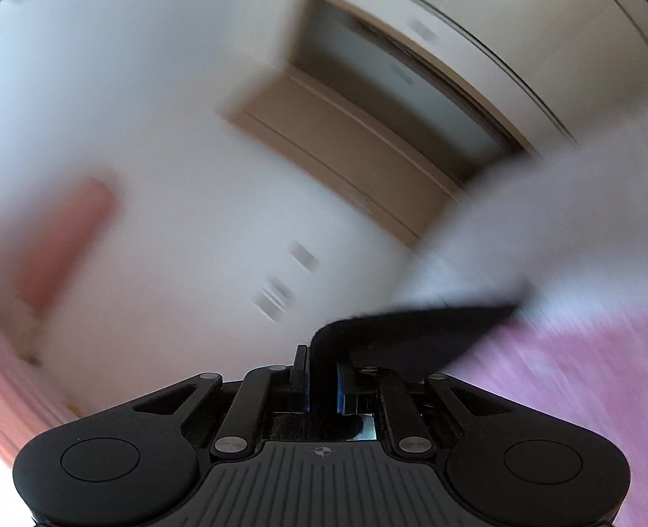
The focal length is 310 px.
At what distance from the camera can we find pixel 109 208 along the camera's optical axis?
159.1cm

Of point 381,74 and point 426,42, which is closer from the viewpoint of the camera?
point 426,42

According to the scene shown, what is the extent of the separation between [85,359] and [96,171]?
3.897 feet

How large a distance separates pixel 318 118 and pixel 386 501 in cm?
208.0

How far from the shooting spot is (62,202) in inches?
57.78

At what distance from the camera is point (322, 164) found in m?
1.882

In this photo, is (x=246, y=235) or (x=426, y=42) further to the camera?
(x=246, y=235)

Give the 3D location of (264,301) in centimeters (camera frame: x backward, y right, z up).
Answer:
(-181.7, -34.7, -21.7)

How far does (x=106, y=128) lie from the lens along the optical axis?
60.89 inches

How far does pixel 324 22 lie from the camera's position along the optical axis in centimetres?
156.7

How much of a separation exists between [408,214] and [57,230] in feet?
7.437

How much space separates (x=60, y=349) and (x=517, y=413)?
2.312 m

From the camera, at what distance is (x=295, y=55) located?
1.828 meters

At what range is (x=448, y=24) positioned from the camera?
112.4cm

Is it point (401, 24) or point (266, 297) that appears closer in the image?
point (401, 24)

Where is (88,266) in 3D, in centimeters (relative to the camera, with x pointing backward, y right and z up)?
(-155.2, -144.1, 1.0)

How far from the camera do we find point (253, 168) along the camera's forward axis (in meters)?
1.803

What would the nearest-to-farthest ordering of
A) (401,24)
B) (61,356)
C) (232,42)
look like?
(401,24) < (61,356) < (232,42)

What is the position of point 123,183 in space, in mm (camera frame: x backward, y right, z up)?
(-1613, -1215, 507)

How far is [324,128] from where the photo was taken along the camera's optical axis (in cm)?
188.6

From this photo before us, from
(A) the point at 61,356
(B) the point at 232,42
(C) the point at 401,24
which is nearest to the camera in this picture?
(C) the point at 401,24

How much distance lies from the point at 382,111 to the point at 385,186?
0.554 m

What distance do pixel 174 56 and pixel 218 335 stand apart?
1.882m
